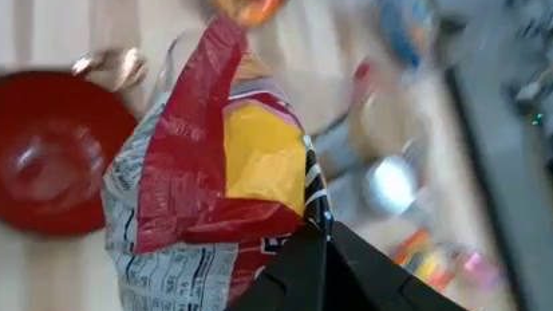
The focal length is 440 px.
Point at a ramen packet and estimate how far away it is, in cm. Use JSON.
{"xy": [213, 189], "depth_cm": 10.9}
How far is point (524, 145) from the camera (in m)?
2.752
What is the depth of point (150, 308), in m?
0.113
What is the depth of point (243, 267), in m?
0.108
